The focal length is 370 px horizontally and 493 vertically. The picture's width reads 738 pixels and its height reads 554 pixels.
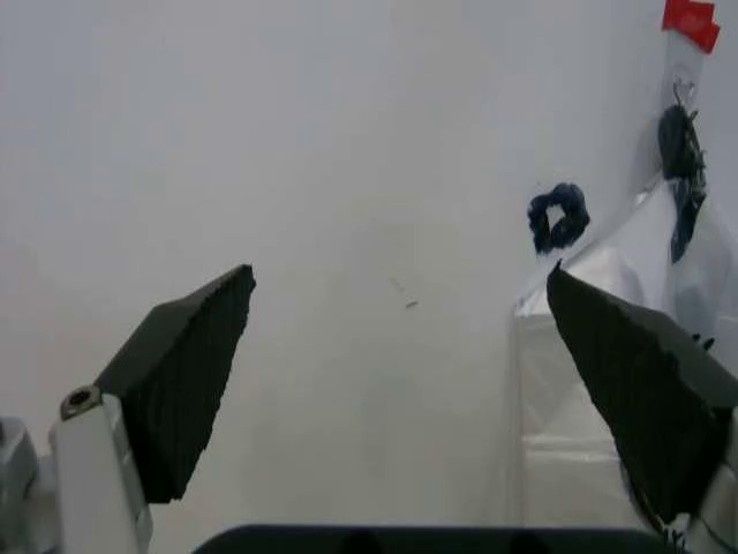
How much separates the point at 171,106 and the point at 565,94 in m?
0.355

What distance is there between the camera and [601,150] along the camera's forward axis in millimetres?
358

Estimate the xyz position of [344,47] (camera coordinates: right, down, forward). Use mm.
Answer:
(-20, -150, 321)

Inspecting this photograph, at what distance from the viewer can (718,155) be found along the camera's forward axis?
37.1cm

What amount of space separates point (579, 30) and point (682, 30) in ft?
0.344

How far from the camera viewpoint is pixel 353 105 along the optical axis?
1.074 ft

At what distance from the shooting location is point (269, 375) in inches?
13.63

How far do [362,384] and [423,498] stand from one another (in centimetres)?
11.2

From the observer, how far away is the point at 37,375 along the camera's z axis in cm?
32.2

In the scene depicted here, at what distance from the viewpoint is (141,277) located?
323 millimetres

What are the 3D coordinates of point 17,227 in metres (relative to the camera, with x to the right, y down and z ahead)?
(-0.292, -0.032, 0.307)

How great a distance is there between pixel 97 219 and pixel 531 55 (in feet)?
1.309

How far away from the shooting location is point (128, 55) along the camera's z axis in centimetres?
30.2

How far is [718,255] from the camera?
36.8cm

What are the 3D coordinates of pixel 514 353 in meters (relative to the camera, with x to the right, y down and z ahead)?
(0.146, 0.055, 0.366)

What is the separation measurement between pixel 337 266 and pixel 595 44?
287 mm

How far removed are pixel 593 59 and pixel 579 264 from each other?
145 mm

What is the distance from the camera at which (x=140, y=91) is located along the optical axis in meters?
0.306
